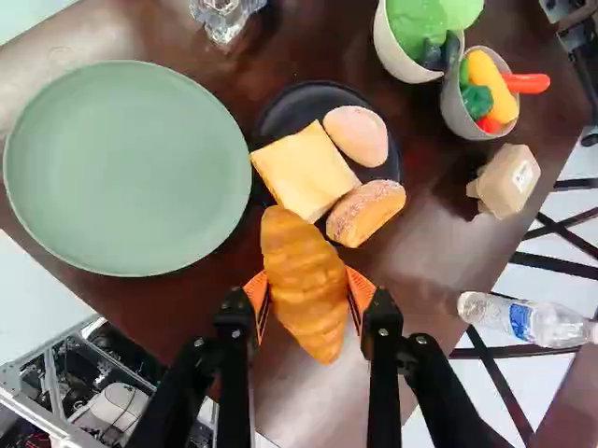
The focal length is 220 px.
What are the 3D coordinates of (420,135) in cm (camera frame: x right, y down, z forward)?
(21.2, -18.4, 42.1)

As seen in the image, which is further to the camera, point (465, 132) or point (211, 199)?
point (465, 132)

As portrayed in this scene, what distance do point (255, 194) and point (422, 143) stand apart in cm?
33.0

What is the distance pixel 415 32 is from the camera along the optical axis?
323 mm

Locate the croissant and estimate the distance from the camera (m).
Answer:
(306, 280), 0.160 m

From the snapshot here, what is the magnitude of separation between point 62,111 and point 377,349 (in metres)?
0.395

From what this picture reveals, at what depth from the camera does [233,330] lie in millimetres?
122

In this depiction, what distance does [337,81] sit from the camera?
14.46 inches

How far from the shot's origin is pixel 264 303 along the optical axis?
0.167 metres

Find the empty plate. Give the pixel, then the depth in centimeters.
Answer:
[127, 167], 26.9 centimeters

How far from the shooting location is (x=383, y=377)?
10.1cm

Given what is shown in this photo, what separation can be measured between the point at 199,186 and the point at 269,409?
0.330m

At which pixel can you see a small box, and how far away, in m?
[505, 181], 0.400 m

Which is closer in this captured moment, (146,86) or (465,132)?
(146,86)

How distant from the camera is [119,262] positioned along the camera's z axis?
0.850 feet

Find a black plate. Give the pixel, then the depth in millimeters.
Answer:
(286, 111), 330 millimeters

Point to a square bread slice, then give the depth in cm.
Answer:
[304, 173], 30.5 cm

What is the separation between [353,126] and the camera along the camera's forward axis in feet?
1.044

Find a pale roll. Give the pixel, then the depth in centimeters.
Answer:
[356, 136], 32.2 centimeters

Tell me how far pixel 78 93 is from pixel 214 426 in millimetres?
919

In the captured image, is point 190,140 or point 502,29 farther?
point 502,29

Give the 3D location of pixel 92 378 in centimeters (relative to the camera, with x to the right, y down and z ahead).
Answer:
(-58.0, 38.9, 57.9)

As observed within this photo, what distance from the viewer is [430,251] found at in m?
0.422
